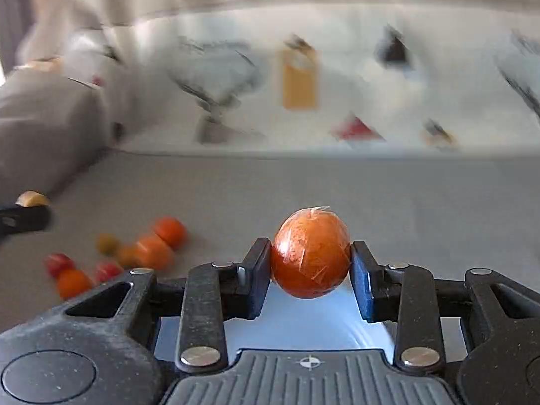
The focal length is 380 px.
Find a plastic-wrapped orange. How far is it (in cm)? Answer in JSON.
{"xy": [310, 257], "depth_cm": 12.7}
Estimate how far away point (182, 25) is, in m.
0.633
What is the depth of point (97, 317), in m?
0.071
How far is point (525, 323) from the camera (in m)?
0.061
